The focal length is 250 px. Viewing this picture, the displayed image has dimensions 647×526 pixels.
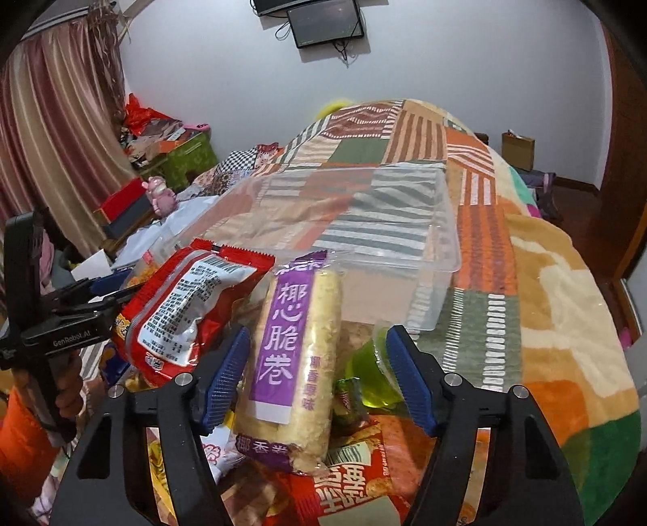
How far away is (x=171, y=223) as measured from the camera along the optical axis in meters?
0.807

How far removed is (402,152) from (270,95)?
4.471 feet

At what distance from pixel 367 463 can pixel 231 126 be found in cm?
194.5

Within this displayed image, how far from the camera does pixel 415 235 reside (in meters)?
0.270

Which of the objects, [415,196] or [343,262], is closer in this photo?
[343,262]

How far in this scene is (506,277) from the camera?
0.188 metres

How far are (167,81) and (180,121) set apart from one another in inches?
15.12

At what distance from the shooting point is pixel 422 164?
1.247 ft

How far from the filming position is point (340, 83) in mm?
1199

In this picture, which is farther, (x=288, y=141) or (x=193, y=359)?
(x=288, y=141)

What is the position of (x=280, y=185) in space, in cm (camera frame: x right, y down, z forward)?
(-6.9, -15.8, 45.5)

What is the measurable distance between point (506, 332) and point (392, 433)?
117 mm

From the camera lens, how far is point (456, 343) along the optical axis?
16.1 centimetres

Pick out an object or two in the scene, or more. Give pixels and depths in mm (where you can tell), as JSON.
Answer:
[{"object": "green jelly cup", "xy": [373, 376], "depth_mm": 127}, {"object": "empty clear plastic box", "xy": [437, 242]}]

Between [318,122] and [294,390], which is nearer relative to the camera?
[294,390]

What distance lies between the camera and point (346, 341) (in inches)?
7.42

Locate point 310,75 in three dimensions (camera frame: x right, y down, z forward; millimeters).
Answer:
(-34, -1174, 1193)

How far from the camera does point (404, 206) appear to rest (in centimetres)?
32.6
